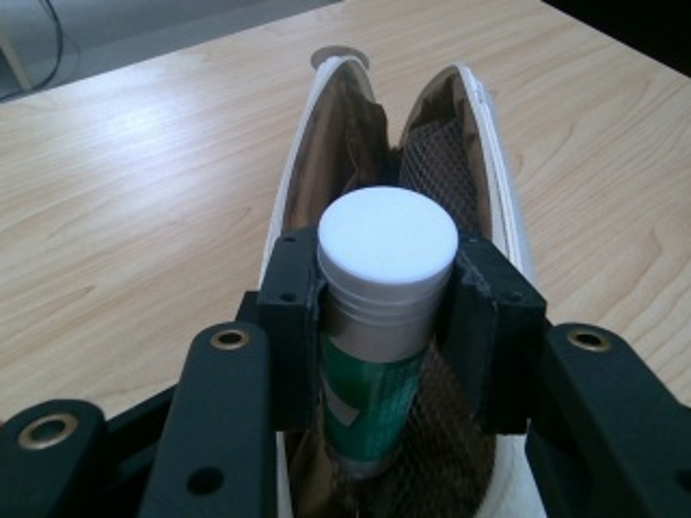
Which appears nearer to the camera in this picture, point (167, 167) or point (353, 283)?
point (353, 283)

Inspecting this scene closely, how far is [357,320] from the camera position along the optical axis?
0.298 feet

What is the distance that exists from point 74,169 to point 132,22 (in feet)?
5.095

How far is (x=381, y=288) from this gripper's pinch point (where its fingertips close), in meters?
0.027

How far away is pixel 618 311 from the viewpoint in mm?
262

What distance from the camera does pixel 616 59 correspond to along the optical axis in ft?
1.398

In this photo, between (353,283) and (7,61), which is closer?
(353,283)

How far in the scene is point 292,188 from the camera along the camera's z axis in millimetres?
153

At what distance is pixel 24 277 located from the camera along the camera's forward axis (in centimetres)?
24.3

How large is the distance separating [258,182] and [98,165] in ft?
0.341

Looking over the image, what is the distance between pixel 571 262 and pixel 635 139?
148 mm

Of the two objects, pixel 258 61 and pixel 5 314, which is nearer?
pixel 5 314

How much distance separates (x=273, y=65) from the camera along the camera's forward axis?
0.379m

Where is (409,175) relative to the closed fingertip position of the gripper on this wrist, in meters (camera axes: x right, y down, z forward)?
(0.023, -0.041, 0.109)

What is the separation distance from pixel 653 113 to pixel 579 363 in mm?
401

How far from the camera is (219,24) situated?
1.590 metres

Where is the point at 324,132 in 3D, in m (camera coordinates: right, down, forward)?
(-0.009, -0.052, 0.192)

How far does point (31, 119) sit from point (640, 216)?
41.6 centimetres

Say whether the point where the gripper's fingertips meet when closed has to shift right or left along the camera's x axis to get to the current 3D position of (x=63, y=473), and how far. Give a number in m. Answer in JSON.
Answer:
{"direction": "left", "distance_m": 0.038}

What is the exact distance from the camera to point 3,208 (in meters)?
0.269

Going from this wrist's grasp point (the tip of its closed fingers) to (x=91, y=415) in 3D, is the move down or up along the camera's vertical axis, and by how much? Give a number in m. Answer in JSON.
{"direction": "down", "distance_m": 0.019}

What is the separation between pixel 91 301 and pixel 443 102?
201 mm

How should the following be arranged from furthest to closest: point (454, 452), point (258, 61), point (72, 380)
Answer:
1. point (258, 61)
2. point (72, 380)
3. point (454, 452)

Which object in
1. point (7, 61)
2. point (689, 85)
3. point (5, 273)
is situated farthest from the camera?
point (7, 61)

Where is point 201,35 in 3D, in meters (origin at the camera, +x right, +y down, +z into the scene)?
(-0.480, -0.745, 1.543)

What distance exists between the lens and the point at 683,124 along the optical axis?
37.5 cm

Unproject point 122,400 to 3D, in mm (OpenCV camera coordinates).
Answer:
(-102, 64, 209)
